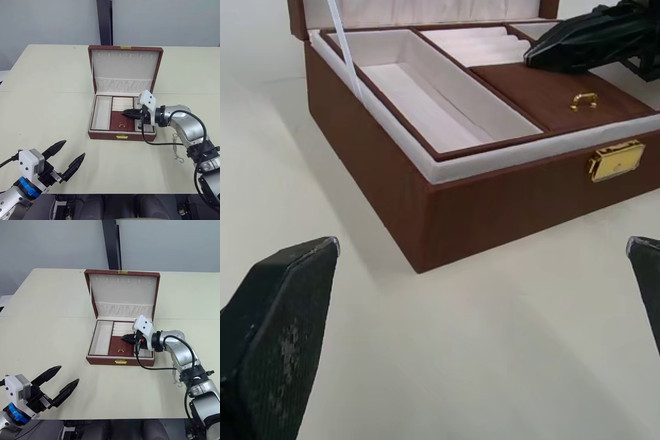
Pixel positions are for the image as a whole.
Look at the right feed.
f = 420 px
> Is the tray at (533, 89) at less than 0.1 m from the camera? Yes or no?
No
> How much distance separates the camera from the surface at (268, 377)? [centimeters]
6.4 cm
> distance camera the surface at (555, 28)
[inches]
9.8 in
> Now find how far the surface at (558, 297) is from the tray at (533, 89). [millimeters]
112 mm
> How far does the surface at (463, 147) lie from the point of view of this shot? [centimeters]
21.6 cm
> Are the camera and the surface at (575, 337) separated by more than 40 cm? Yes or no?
No
